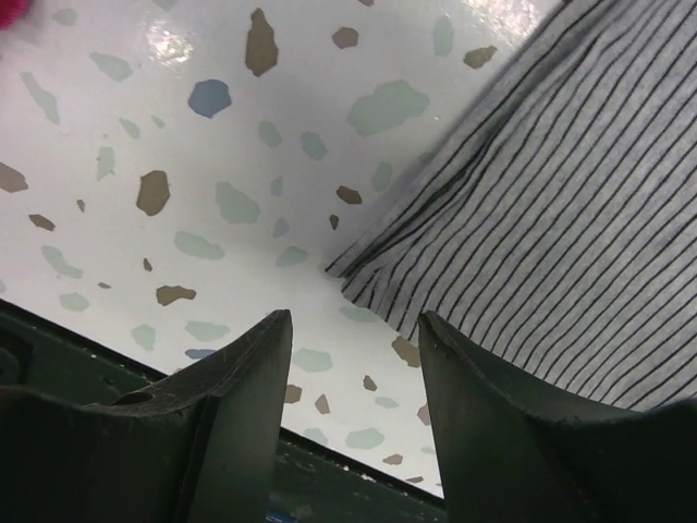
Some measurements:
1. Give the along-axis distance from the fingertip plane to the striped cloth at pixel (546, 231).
Close to 3.4 cm.
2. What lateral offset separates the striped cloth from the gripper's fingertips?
7.4 cm to the right, more or less.
